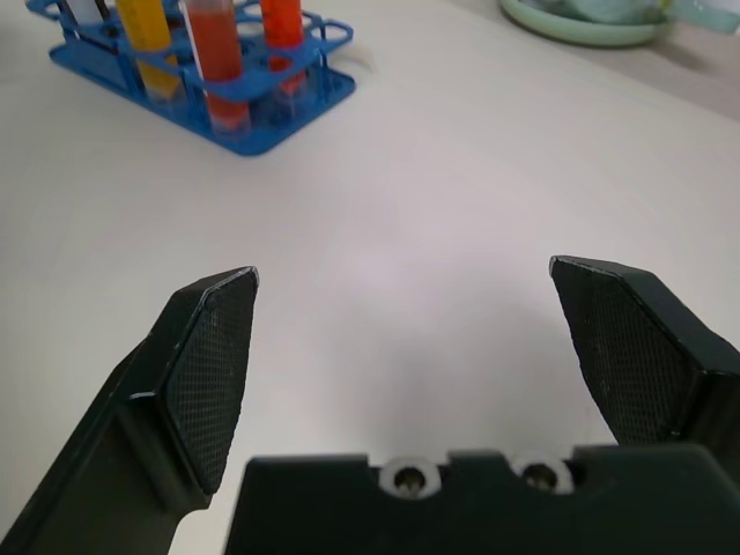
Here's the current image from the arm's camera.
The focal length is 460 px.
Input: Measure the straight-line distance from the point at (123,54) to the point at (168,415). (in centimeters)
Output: 34.0 cm
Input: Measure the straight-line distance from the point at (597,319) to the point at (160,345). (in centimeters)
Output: 7.6 cm
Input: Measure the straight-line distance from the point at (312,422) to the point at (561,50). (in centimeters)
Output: 40.6 cm
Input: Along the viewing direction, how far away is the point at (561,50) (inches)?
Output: 16.4 in
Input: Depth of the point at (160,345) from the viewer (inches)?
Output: 2.6 in
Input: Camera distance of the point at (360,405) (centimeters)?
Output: 18.7 cm
